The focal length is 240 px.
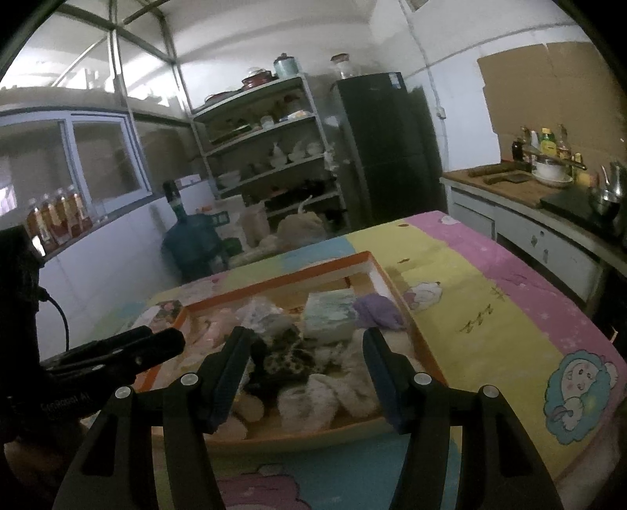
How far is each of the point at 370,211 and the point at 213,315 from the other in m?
1.783

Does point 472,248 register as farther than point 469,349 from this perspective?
Yes

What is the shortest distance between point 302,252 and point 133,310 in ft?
1.573

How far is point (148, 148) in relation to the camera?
1170mm

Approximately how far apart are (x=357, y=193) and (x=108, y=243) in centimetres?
200.5

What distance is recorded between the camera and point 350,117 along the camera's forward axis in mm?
1526

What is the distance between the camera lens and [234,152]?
196.4 cm

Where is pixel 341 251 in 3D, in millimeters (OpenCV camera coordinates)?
(60, -28, 432)

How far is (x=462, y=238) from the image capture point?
329 mm

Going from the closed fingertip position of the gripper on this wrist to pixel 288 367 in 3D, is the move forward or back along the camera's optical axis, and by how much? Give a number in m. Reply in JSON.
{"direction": "forward", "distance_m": 0.054}

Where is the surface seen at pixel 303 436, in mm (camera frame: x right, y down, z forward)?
(-3, 111, 130)

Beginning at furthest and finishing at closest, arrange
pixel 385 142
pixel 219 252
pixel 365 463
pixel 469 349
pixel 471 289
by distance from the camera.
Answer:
pixel 385 142 → pixel 219 252 → pixel 471 289 → pixel 469 349 → pixel 365 463

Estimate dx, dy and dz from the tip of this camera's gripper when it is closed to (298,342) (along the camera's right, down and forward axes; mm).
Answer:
(-11, 34, 90)

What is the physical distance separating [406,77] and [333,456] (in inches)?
97.54

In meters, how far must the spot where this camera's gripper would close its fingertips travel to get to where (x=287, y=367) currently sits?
0.072

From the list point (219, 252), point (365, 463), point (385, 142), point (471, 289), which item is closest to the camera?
point (365, 463)

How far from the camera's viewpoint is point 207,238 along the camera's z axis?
1062 millimetres

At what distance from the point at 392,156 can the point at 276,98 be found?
119.9 centimetres

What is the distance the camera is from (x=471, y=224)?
0.904 m

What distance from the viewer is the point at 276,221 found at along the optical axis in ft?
6.688

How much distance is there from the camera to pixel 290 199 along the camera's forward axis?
198.7 cm

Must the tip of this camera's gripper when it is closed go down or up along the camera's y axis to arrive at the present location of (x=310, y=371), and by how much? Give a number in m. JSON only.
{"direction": "down", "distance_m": 0.049}

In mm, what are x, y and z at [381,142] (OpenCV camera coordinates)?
(557, -952, 1616)

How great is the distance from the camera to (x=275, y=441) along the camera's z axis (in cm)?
13.4

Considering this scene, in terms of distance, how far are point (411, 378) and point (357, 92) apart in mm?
1917

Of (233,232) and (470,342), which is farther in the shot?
(233,232)
